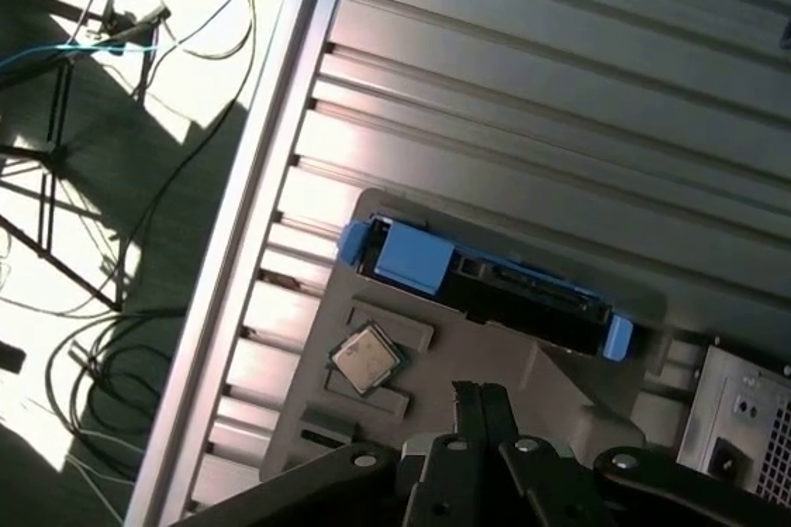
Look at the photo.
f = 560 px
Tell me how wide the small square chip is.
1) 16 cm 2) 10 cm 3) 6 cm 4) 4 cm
4)
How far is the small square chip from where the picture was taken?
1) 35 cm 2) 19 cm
1)
